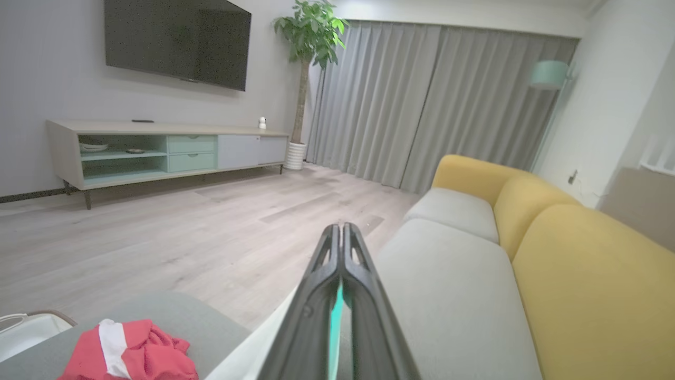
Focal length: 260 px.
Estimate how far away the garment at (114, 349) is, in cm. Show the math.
Actual size ≈ 17.8 cm
Edges: (74, 349), (186, 349)
Size in the image = 186 - 74 = 112 px
Distance from the camera = focal length · actual size / size in the image = 260 · 17.8 / 112 = 41.3 cm
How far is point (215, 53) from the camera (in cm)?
232.2
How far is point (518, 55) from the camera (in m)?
2.837
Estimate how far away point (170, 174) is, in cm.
202.2
